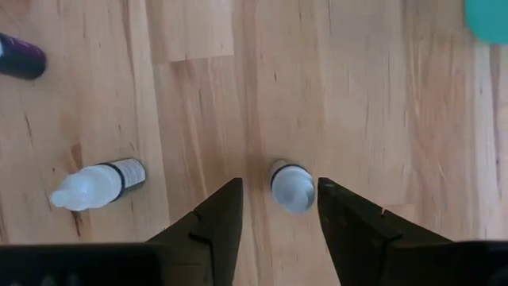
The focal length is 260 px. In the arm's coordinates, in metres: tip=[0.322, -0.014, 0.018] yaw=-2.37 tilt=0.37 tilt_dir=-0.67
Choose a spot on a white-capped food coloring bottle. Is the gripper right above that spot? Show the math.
White-capped food coloring bottle: at (291, 185)
Where the gripper would land: (282, 187)
Error right in the picture ≈ 0.004 m
Error up in the picture ≈ 0.002 m
Picture right, in the arm's axes = (cos(yaw), sin(yaw)) = (cos(-2.37), sin(-2.37)) = (-0.717, -0.697)
Picture up, in the arm's axes = (-sin(yaw), cos(yaw)) = (0.697, -0.717)
Move = error right · picture right + error up · picture up = 0.004 · (-0.717, -0.697) + 0.002 · (0.697, -0.717) = (-0.001, -0.004) m
Target = tip + move = (0.322, -0.014) + (-0.001, -0.004) = (0.321, -0.018) m
Distance to move = √((-0.001)² + (-0.004)²) = 0.004 m
Lined up (within 0.02 m)? 0.004 < 0.02, so yes
